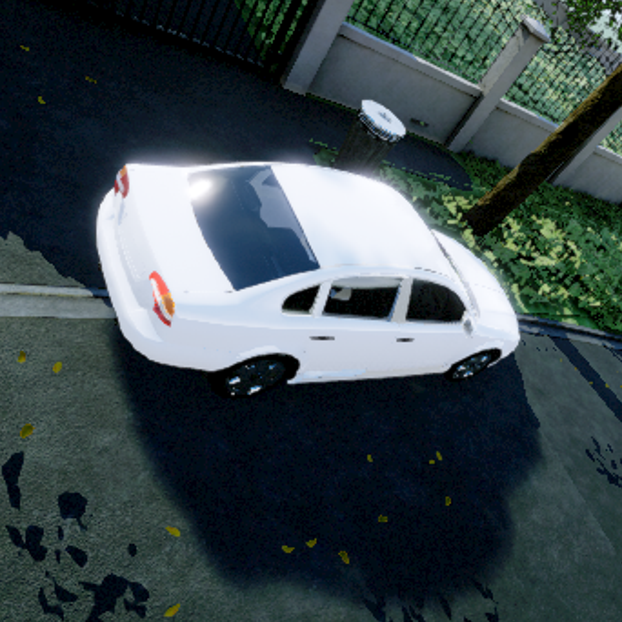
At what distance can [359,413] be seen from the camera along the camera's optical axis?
550 cm

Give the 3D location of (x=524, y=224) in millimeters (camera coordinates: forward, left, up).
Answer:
(10272, -3924, 1571)

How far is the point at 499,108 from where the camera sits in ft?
36.2

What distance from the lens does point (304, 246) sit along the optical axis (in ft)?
20.5

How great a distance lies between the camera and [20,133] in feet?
19.1

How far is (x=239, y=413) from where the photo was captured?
489 cm

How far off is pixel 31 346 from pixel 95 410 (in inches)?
25.4

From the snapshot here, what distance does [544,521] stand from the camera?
565 centimetres

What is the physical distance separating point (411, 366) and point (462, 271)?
50.7 inches

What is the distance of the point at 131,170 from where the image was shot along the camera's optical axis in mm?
4717

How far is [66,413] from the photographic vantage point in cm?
427

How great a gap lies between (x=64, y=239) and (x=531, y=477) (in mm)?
5087

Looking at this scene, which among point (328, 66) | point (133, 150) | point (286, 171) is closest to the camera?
point (286, 171)

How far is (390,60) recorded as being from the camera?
9474 mm

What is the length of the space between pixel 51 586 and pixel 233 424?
1683 mm

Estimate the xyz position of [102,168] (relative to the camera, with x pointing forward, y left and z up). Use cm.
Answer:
(605, 188, 130)

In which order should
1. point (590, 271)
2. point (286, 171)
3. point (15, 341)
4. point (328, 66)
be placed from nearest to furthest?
point (15, 341), point (286, 171), point (328, 66), point (590, 271)

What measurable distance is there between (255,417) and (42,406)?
4.95ft

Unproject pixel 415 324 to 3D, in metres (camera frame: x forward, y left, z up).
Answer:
(5.21, -0.97, -0.13)

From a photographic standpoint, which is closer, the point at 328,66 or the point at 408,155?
the point at 328,66

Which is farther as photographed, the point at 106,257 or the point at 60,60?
the point at 60,60

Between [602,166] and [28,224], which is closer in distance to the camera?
[28,224]

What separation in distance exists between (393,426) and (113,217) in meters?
3.01
